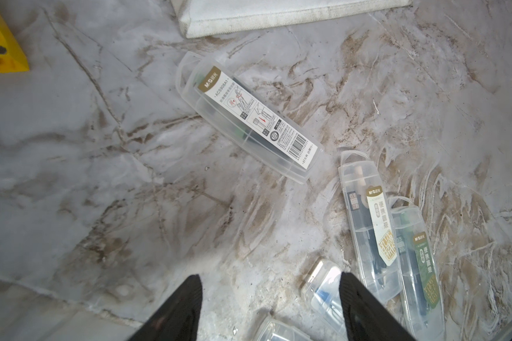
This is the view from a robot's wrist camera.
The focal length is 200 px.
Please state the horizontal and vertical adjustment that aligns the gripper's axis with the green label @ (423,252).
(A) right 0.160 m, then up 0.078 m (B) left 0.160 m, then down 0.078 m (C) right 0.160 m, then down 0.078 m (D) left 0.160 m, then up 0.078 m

C

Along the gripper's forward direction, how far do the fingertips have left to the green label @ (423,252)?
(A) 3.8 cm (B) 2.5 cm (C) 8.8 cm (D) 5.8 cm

C

